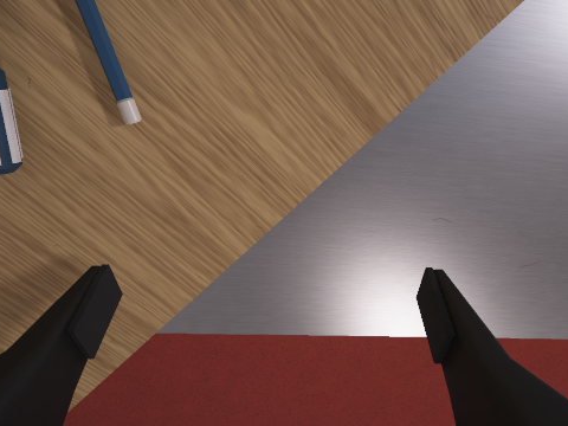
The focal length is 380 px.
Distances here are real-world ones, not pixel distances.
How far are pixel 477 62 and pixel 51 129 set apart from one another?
0.21 metres

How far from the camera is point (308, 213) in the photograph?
0.21 meters

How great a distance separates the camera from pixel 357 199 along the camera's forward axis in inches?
8.33

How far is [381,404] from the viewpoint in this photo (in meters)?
1.40

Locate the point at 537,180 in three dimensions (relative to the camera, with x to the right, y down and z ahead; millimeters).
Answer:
(146, -19, 217)

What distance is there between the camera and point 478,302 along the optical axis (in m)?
0.24

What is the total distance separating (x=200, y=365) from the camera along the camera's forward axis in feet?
4.16

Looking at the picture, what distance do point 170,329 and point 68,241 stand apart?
76 mm

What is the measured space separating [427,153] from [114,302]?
0.548ft

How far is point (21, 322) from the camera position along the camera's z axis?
22.1 cm

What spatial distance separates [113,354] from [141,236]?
0.265 ft

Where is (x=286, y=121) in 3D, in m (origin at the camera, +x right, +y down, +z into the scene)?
(0.002, -0.046, 0.193)

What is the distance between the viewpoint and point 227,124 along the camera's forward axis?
19.1 centimetres

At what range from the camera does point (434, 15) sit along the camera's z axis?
0.18 metres

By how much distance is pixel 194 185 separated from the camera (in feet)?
0.66

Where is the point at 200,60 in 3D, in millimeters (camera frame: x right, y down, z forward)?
(-39, -71, 180)

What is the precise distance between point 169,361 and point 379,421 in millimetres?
808
